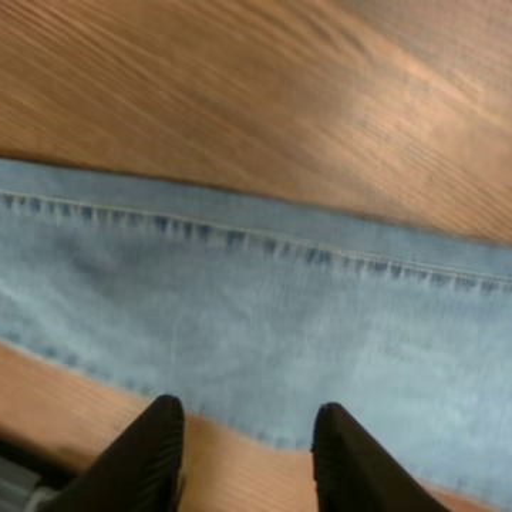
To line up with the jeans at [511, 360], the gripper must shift right.
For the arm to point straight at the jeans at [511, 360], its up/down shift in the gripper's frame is 12 centimeters down.
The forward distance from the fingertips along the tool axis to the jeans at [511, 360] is 16 centimeters.
